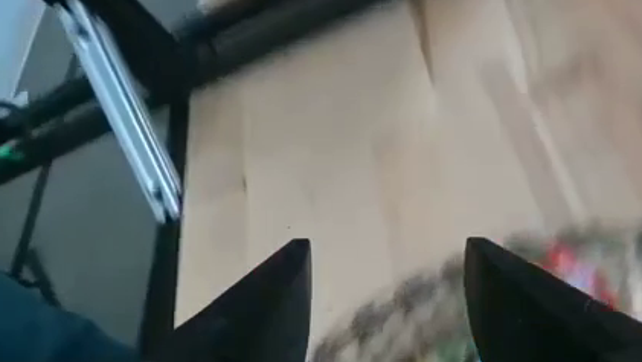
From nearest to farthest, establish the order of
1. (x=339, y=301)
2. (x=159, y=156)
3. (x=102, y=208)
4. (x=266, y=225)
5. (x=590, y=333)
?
1. (x=590, y=333)
2. (x=339, y=301)
3. (x=266, y=225)
4. (x=159, y=156)
5. (x=102, y=208)

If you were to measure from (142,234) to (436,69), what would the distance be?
0.239 m

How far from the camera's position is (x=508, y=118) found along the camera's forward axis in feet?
0.858

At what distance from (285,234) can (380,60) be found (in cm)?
13.2

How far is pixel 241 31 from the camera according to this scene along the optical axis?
395mm

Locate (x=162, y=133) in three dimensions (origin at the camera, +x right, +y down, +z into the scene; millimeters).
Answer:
(-125, -38, 396)

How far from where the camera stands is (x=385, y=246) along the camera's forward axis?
0.258m

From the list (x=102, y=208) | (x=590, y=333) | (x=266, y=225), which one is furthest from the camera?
(x=102, y=208)

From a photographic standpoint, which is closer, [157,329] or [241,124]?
[157,329]

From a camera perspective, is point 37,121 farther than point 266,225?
Yes

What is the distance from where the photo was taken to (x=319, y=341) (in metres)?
0.247

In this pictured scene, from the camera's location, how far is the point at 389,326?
23.4 centimetres

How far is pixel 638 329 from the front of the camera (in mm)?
63

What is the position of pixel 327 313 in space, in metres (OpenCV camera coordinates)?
(0.004, 0.068, 0.253)

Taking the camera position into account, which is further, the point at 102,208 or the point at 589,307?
the point at 102,208

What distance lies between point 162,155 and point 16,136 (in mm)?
201

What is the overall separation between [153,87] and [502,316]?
14.30 inches

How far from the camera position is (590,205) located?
0.217 metres

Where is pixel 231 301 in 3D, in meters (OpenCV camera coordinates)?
(-0.013, 0.018, 0.075)

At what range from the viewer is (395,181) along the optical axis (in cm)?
27.6

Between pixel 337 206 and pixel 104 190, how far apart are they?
0.763 ft

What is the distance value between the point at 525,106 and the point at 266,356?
235 millimetres

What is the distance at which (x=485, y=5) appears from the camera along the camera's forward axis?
30.8 centimetres
